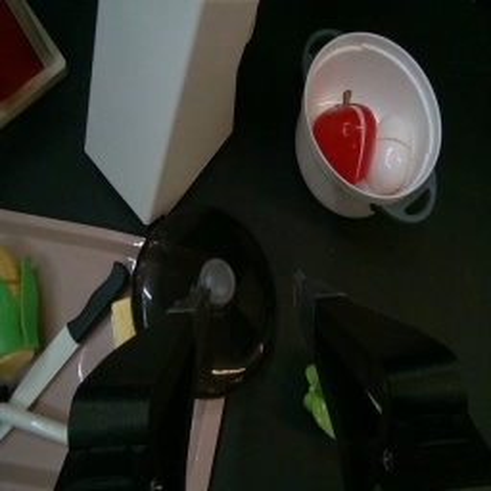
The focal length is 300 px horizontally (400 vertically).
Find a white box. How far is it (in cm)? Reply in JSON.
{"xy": [173, 98], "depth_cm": 18.8}
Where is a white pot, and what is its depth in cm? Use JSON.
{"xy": [328, 187], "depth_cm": 26.0}
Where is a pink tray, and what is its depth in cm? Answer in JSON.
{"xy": [58, 259], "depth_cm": 24.8}
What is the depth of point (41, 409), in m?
0.220
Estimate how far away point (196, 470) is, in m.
0.221
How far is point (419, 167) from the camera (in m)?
0.260
